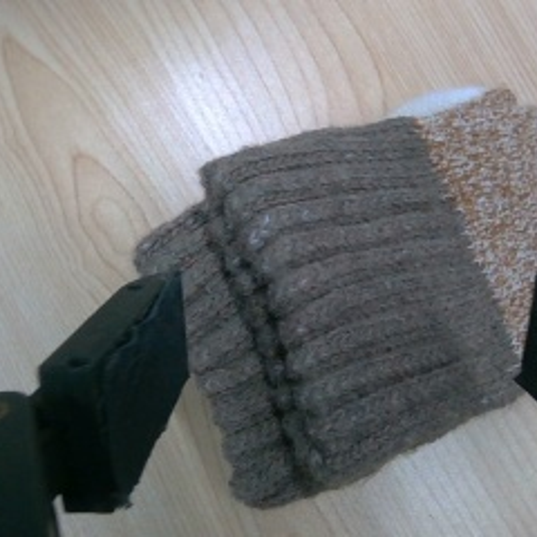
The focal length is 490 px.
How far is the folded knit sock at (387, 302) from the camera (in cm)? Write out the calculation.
True span: about 8.4 cm
Opposite edges: (313, 130), (443, 432)
Span in pixels = sqrt((443 - 313)^2 + (432 - 130)^2) = 329 px
Depth = focal length * true span / span in pixels = 490 * 8.4 / 329 = 12.5 cm
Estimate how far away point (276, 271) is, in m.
0.11
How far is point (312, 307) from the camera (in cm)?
10.9
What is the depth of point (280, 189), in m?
0.12
